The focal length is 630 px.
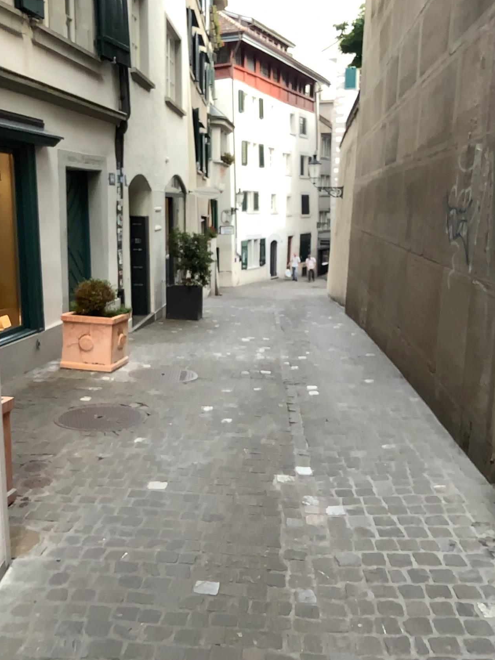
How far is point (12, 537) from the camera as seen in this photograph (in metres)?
2.73

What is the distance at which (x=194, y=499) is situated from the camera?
11.3 feet

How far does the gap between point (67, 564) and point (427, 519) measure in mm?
1753

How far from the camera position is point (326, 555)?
291 centimetres

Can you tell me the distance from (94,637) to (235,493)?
1.37m

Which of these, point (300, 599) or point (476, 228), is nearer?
point (300, 599)

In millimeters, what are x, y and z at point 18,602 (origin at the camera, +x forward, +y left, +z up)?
(2457, 886, -1052)

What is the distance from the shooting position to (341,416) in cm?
496

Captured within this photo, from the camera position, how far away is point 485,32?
3929mm

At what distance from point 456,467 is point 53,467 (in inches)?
95.9

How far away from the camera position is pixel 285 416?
4925mm

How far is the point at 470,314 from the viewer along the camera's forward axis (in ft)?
13.7

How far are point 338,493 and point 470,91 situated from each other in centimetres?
279

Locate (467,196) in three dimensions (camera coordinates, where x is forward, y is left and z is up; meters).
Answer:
(4.26, -1.49, 0.90)

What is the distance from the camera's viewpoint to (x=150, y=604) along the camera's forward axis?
8.13 ft

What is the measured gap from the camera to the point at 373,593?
2623mm

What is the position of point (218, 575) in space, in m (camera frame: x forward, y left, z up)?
(2.71, 0.13, -1.04)

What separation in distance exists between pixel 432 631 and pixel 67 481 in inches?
82.3

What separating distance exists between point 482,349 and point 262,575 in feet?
6.72
